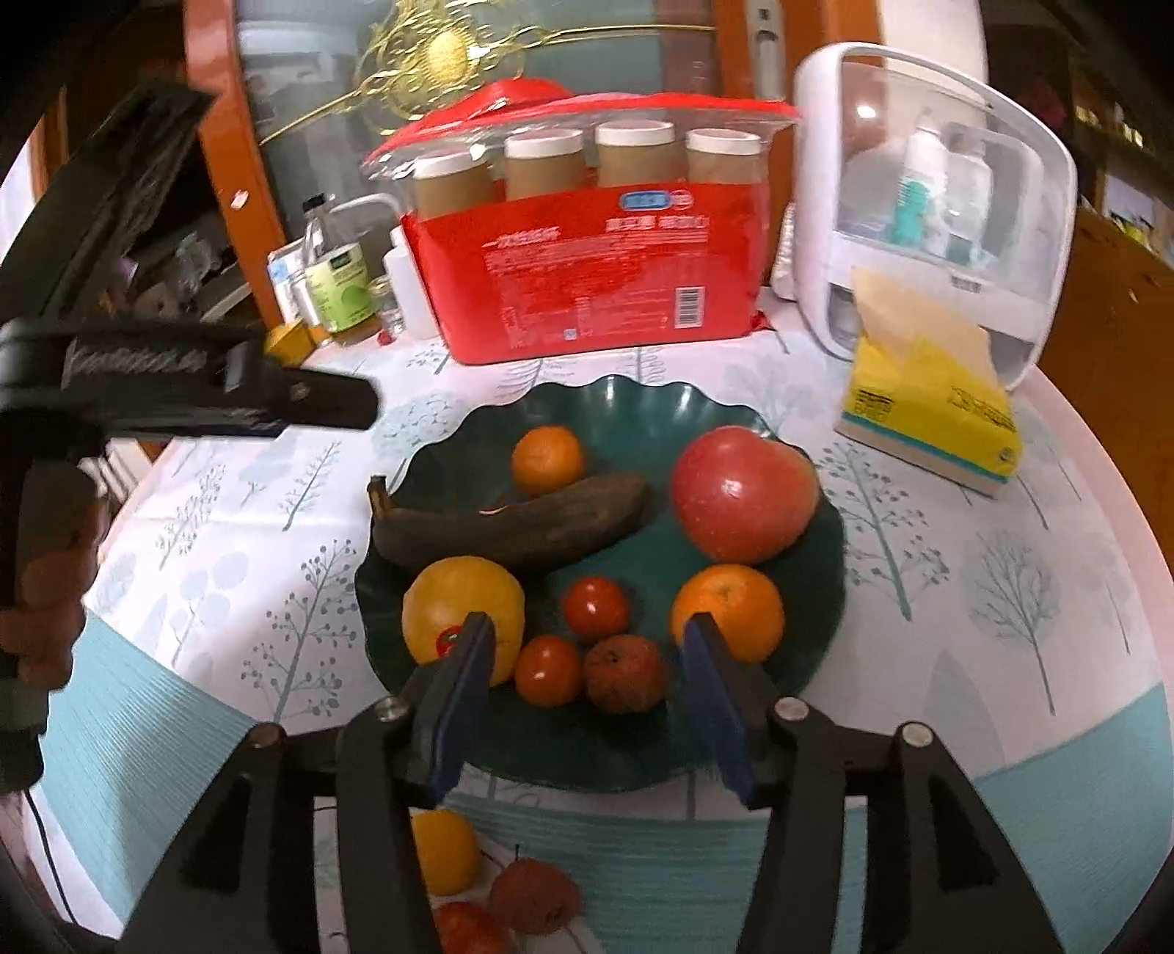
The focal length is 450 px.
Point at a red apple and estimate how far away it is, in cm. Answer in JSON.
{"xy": [745, 492], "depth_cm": 17.2}
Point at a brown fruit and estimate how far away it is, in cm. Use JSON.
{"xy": [624, 674], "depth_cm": 15.6}
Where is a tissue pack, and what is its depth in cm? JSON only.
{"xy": [932, 396], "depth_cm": 21.4}
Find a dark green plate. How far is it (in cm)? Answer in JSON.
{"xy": [632, 411], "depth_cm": 28.4}
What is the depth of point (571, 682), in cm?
16.5
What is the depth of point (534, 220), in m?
0.269
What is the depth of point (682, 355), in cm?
35.8
